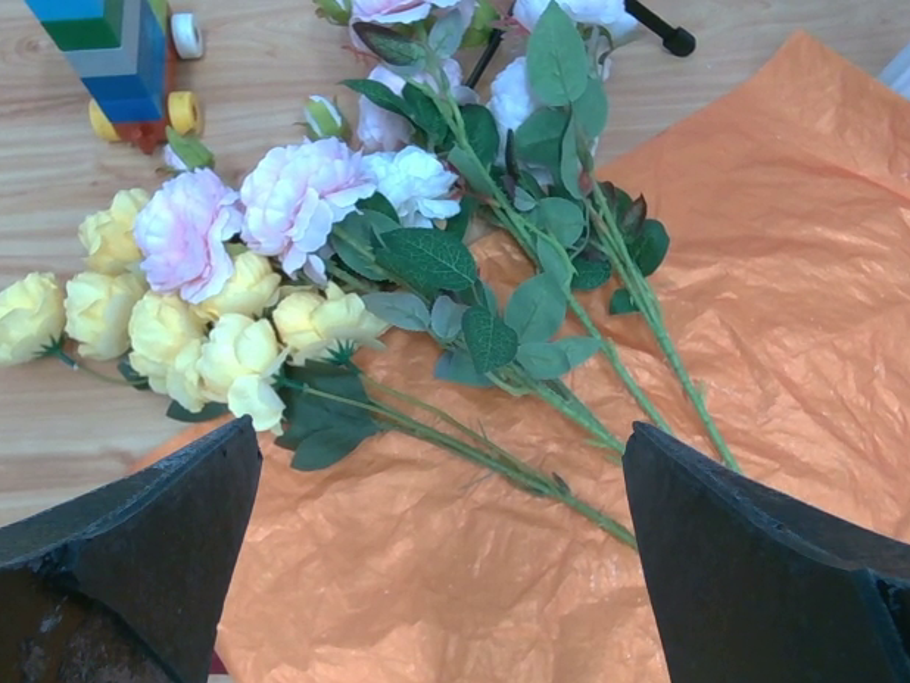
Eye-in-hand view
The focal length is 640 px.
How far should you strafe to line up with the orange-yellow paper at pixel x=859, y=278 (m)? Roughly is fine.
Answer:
0.25m to the right
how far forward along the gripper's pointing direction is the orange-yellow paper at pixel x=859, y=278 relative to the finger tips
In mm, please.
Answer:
Approximately 196mm
